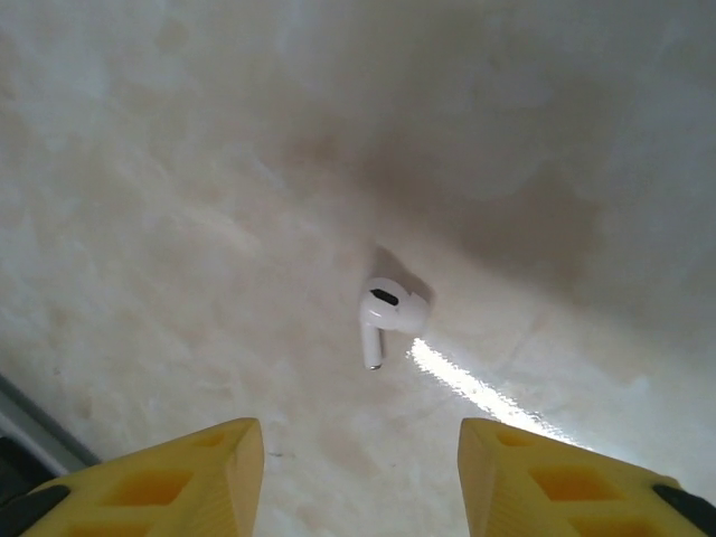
point (x=150, y=72) farther than point (x=40, y=502) by: 103 millimetres
the white earbud located at (x=391, y=313) ↔ point (x=380, y=316) distance: 3 millimetres
lens-to-white earbud located at (x=391, y=313) distance: 136 millimetres
point (x=378, y=359) to point (x=150, y=72) straight line: 135 millimetres
depth reading for point (x=44, y=96): 187 millimetres
distance between point (x=40, y=502) and point (x=44, y=96): 189 millimetres
spatial distance point (x=255, y=45) to point (x=422, y=439): 145 millimetres
